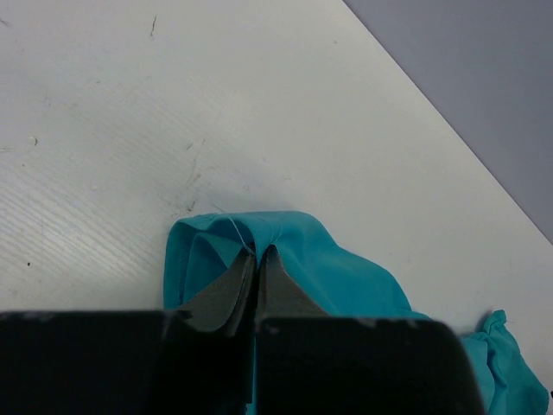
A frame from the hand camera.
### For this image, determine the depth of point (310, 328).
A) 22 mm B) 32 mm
B

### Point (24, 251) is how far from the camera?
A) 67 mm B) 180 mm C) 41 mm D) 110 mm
B

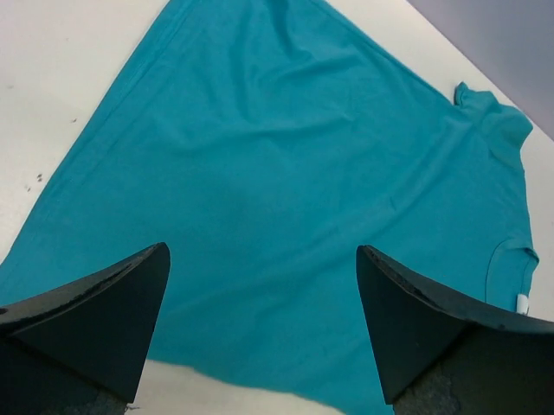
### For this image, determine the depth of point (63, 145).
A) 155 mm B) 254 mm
B

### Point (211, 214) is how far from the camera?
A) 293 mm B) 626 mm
A

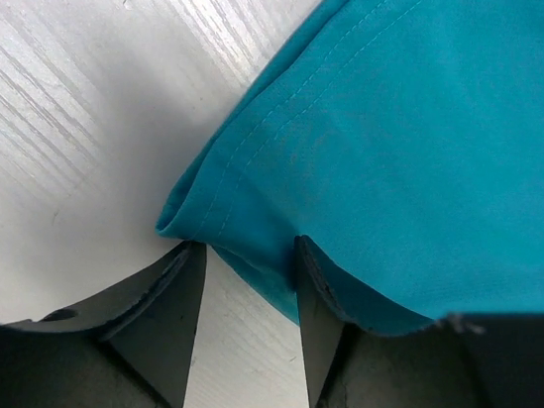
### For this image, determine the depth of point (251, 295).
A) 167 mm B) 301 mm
A

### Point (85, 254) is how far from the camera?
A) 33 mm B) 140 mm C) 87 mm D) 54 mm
B

